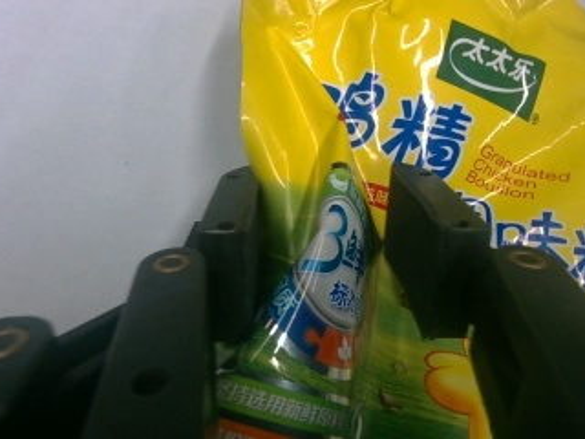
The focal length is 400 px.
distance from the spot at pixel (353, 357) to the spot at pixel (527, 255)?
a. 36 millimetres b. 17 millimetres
a
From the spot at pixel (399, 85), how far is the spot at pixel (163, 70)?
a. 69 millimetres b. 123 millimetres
a
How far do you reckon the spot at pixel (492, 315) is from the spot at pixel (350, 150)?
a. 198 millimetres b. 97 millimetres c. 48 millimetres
c
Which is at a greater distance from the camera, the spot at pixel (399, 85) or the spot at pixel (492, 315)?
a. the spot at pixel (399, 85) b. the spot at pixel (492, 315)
a
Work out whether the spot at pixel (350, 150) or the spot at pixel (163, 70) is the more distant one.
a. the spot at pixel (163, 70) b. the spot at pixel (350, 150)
a
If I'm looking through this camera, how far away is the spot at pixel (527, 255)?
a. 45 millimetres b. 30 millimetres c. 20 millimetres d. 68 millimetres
d
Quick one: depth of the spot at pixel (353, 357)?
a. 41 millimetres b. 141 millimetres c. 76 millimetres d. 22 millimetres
c
